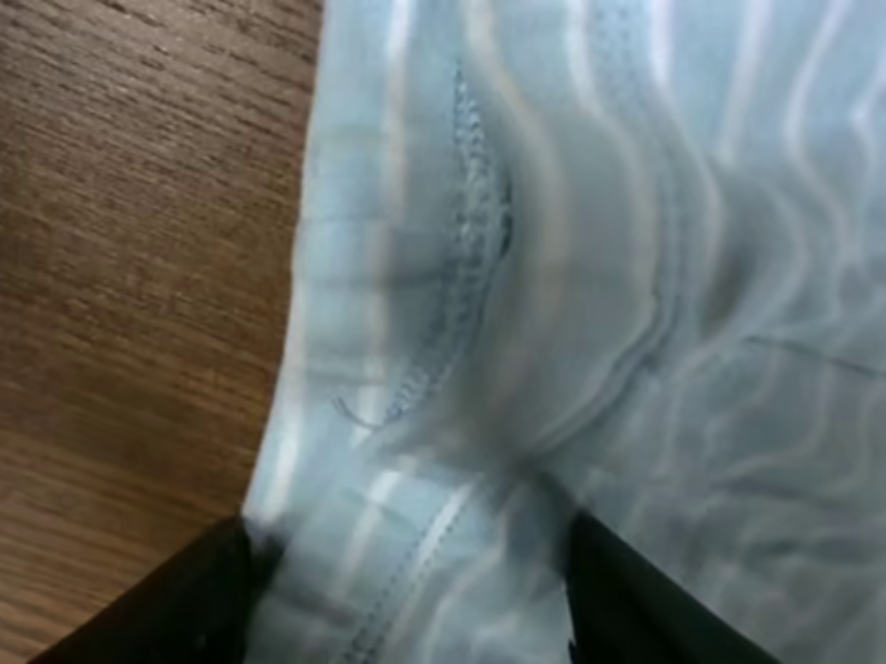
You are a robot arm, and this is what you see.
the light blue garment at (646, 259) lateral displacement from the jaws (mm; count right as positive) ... 33
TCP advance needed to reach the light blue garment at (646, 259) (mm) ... 8
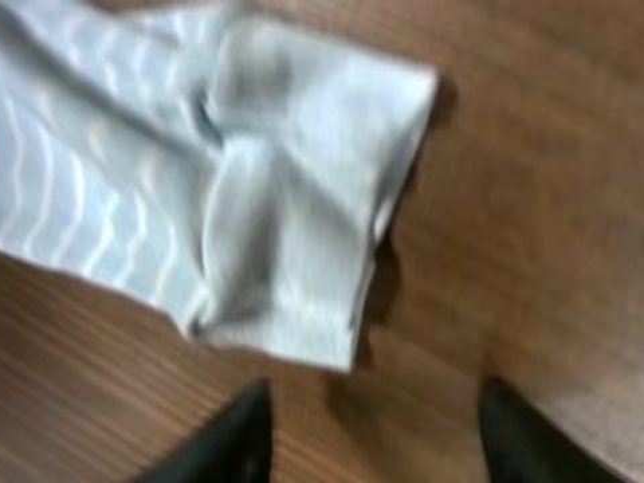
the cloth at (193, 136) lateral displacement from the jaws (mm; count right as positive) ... -42
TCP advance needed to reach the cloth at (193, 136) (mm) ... 24
